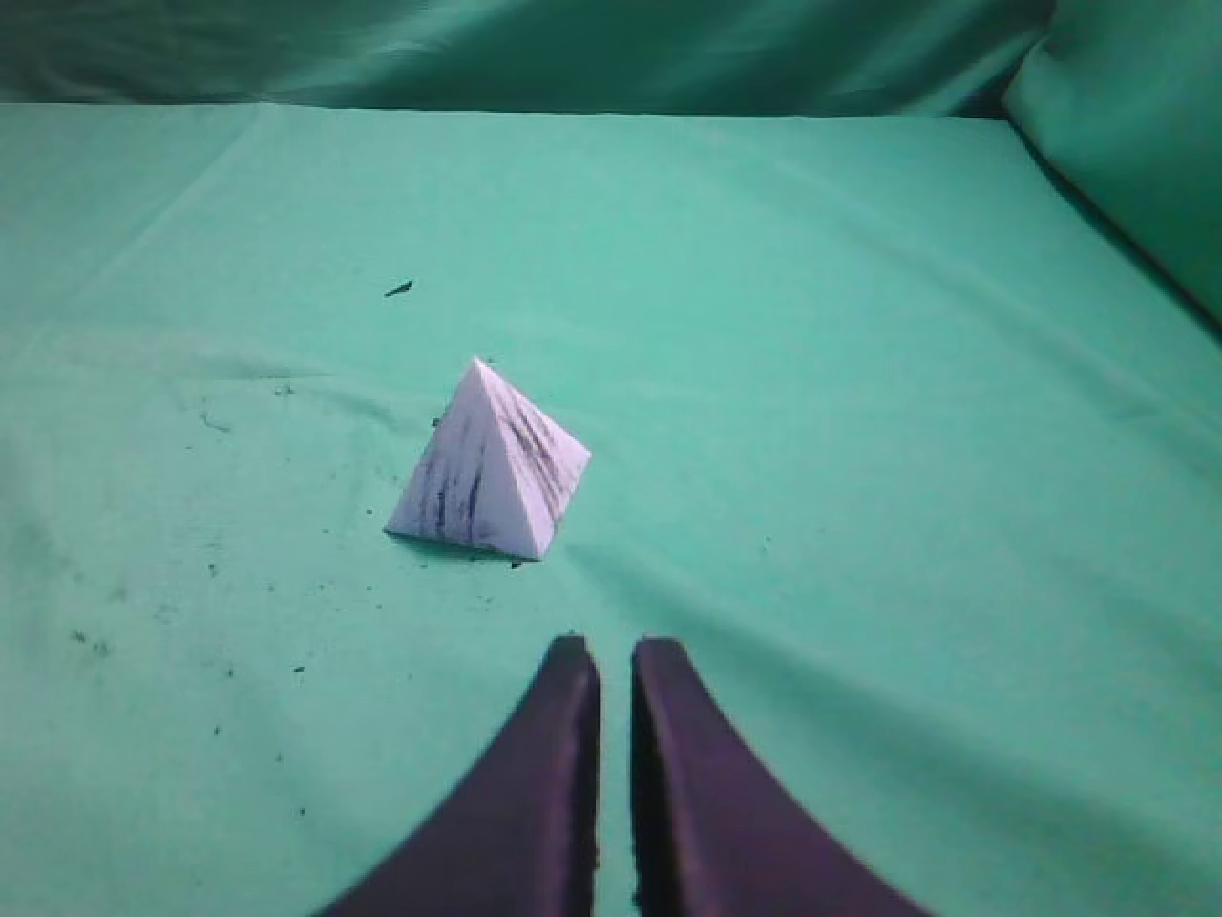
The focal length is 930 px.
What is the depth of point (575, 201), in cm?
53.5
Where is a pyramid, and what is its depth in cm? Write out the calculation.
Position in the image: (499, 472)
Edge pixels: (462, 546), (533, 406)
Size in the image = √((533 − 462)² + (546 − 406)²) = 157 px
Real size ≈ 5.4 cm
Distance = focal length × real size ÷ size in the image = 930 × 5.4 ÷ 157 = 32.0 cm
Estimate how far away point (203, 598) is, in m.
0.306
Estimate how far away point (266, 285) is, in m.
0.467
